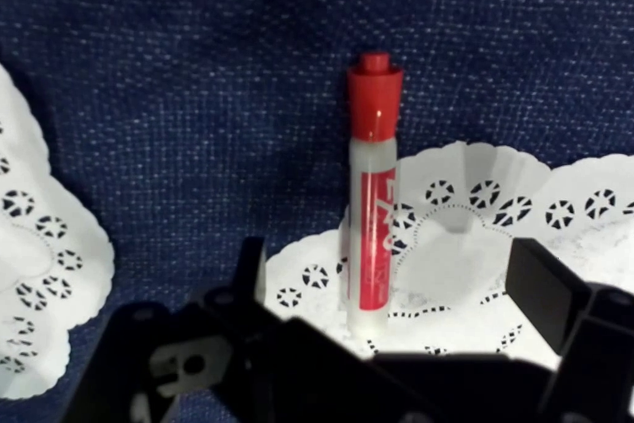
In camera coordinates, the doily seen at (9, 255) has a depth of 7.2 inches.
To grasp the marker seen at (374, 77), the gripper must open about 0.6 inches.
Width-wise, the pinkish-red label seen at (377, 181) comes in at 0.4 inches.
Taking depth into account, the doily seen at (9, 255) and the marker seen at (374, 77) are 6.3 inches apart.
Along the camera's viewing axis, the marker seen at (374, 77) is 5.4 inches out.
